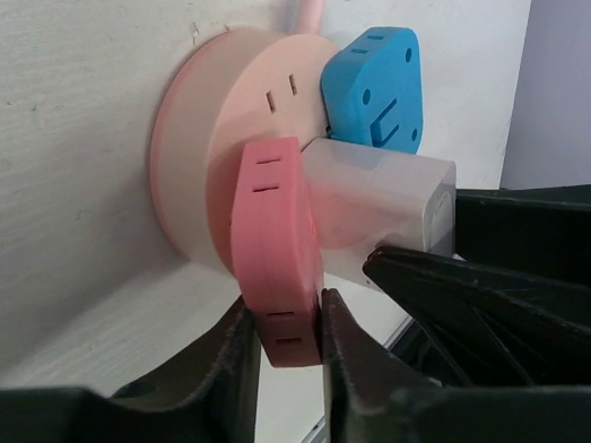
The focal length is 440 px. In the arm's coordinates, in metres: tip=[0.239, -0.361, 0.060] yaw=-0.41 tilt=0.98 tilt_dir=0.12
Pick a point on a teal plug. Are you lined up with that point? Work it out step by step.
Teal plug: at (372, 80)
Where the gripper would land if lowered straight down: (193, 248)
Offset right in the image ~ 0.055 m
Offset up in the image ~ 0.064 m
Image right, in the arm's axes = (cos(yaw), sin(yaw)) = (cos(-0.41), sin(-0.41)) = (0.917, -0.399)
Image up, in the arm's axes = (-sin(yaw), cos(yaw)) = (0.399, 0.917)
Move = offset right * image right + offset up * image up = 0.055 * (0.917, -0.399) + 0.064 * (0.399, 0.917) = (0.076, 0.037) m
Goal = tip + move = (0.239, -0.361) + (0.076, 0.037) = (0.315, -0.324) m
Distance to move = sqrt(0.076**2 + 0.037**2) = 0.085 m
Lined up (within 0.02 m)? 0.085 >= 0.02, so no
